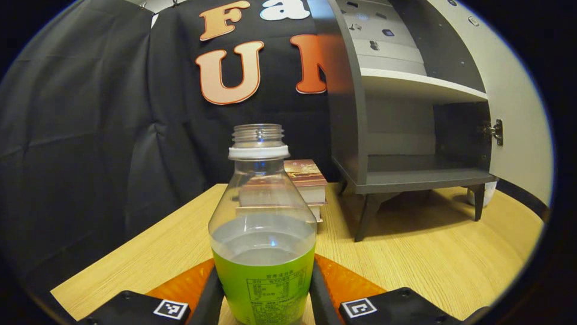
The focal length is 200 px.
In this photo, does the grey laminate cabinet located at (398, 126) lie less than 30 centimeters from the point the shot was taken from? Answer: Nope.
Is point (267, 132) more remote from the camera than point (144, 249)? Answer: Nope.
Which one is closer to the lens, point (392, 178) or point (157, 50), in this image? Answer in a sentence. Answer: Between point (157, 50) and point (392, 178), the nearer to the camera turns out to be point (392, 178).
Note to self: check how much farther point (419, 141) is from the camera than point (346, 244). Answer in a sentence. Answer: The camera's distance to point (419, 141) is greater than its distance to point (346, 244) by 16.5 centimeters.
Need depth of point (309, 274) from the camera. Answer in a sentence. Answer: The distance between the lens and point (309, 274) is 10.1 centimeters.
I'm wondering how far the grey laminate cabinet located at (398, 126) is from point (157, 50). Answer in a sentence. Answer: Point (157, 50) and the grey laminate cabinet located at (398, 126) are 112.6 centimeters apart.
